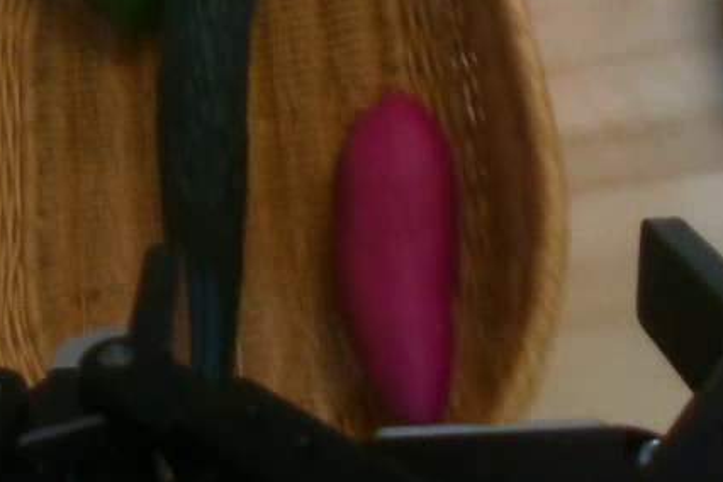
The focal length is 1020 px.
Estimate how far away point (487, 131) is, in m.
0.358
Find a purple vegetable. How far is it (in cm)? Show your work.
Pixel: (397, 238)
Endpoints: (338, 258), (457, 258)
Apparent span = 457 - 338 = 119 px
Physical span ≈ 4.0 cm
Depth = focal length × physical span / apparent span = 1020 × 4.0 / 119 = 34.3 cm
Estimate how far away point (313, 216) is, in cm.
40.3
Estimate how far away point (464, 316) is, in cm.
34.9
